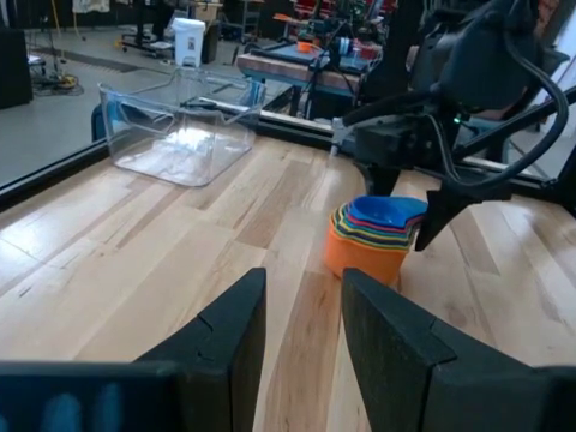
Is the spot at (342, 333) less than 80 centimetres out from the lens? Reply YES or NO. YES
Is the spot at (366, 241) less than 50 centimetres out from the lens? Reply YES or NO. YES
Is the basket at (181, 126) less than 100 centimetres out from the lens? Reply YES or NO. YES
Is the spot at (47, 287) less than 50 centimetres out from the lens? Reply YES or NO. YES
Is the spot at (342, 177) less than 100 centimetres out from the lens? Reply YES or NO. YES
